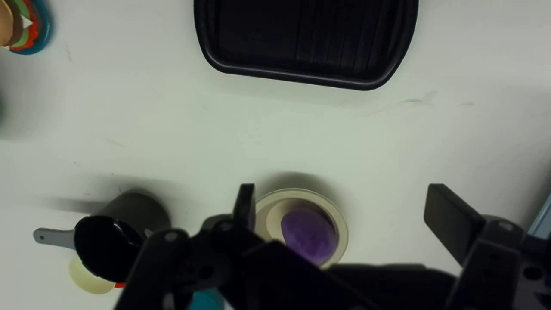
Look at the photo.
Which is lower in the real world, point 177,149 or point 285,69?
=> Of point 177,149 and point 285,69, point 177,149 is lower.
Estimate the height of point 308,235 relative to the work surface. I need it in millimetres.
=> Measured up from the work surface, point 308,235 is at 61 mm.
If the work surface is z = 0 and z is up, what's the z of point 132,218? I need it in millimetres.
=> Point 132,218 is 74 mm above the work surface.
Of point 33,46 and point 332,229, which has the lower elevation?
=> Of point 33,46 and point 332,229, point 33,46 is lower.
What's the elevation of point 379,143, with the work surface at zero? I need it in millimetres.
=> Point 379,143 is 0 mm above the work surface.
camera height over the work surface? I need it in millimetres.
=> The camera is 429 mm above the work surface.
